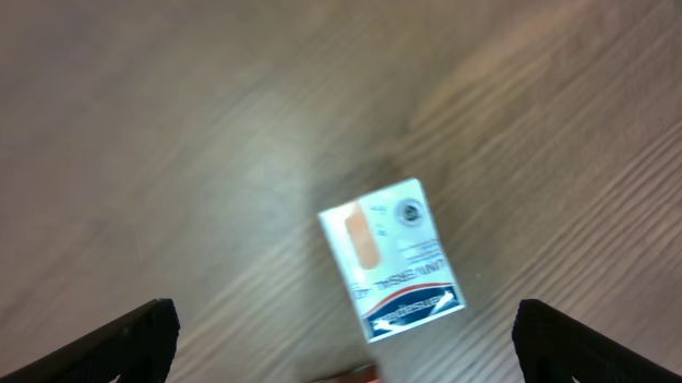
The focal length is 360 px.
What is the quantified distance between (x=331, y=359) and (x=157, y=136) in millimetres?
243

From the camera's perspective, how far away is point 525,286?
0.310 metres

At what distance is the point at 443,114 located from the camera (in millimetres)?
308

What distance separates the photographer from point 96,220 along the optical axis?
302mm

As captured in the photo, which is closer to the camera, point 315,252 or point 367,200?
point 367,200

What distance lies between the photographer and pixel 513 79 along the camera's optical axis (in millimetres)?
310

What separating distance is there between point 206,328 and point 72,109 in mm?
222

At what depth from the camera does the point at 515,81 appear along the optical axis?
1.017 ft

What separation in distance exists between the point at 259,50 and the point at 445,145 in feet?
0.596

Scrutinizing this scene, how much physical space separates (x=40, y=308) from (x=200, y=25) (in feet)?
0.914

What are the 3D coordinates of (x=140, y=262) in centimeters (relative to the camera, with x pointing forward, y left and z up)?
(30.2, 17.2, -6.1)

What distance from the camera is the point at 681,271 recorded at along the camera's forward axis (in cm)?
31.3

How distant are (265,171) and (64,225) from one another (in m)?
0.178

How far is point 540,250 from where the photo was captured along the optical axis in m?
0.310

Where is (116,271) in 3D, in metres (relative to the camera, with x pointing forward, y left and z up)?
(0.302, 0.193, -0.068)

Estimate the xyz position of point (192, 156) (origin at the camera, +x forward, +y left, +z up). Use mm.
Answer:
(303, 128, 30)

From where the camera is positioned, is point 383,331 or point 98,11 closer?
point 383,331

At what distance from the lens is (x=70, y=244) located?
11.85 inches

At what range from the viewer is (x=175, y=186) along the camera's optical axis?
0.303 m

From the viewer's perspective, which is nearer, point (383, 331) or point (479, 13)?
point (383, 331)

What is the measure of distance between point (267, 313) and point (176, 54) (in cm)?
23.8
